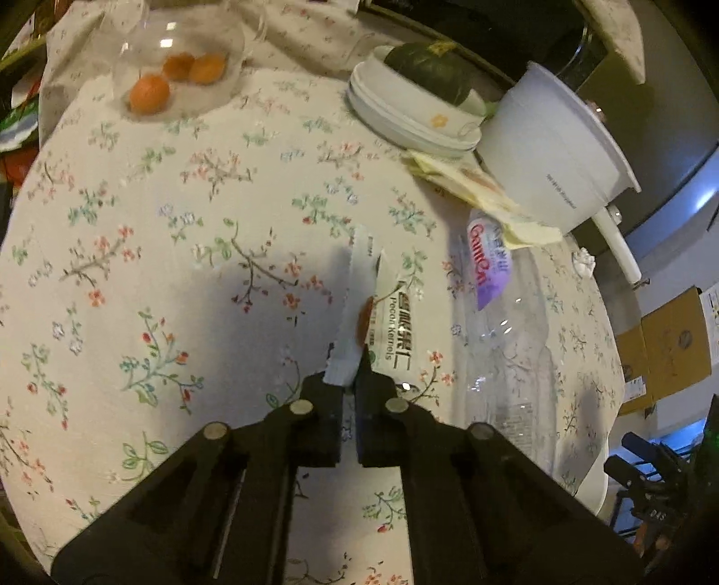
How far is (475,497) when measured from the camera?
47 millimetres

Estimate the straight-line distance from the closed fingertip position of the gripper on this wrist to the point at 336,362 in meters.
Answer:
0.030

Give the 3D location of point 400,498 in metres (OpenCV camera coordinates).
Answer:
(0.030, 0.122, 0.120)

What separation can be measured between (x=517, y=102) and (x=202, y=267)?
1.249 feet

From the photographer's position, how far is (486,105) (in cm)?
28.8

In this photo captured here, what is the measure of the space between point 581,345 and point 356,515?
1.099 ft

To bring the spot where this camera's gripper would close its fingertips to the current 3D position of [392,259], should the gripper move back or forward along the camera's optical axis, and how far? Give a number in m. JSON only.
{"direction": "forward", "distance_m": 0.062}

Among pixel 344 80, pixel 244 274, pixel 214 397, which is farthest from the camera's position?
pixel 344 80

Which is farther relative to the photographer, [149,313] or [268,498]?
[149,313]

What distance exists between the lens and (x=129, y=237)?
12.5 centimetres

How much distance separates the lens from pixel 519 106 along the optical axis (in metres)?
0.240

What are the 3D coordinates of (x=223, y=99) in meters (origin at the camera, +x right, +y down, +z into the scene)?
(-0.124, -0.183, 0.209)

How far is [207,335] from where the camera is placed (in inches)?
4.92

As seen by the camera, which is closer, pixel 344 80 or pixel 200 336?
pixel 200 336

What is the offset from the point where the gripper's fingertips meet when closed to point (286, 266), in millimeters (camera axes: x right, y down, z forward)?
(-36, -45, 29)

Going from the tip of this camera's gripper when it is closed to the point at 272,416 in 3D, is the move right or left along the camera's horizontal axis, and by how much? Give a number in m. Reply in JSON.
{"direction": "left", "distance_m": 0.022}

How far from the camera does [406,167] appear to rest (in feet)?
0.831

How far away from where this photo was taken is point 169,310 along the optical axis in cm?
12.1

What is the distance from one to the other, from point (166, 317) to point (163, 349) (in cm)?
1.7

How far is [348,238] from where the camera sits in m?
0.186

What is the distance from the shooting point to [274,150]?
0.199m

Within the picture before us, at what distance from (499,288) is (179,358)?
7.36 inches

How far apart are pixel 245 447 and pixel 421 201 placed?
0.231m

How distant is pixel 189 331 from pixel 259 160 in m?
0.136

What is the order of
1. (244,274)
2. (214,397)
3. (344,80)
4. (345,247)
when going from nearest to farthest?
(214,397), (244,274), (345,247), (344,80)

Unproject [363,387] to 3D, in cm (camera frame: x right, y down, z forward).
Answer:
(0.6, 3.7, 9.4)

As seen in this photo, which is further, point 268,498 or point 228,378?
point 228,378
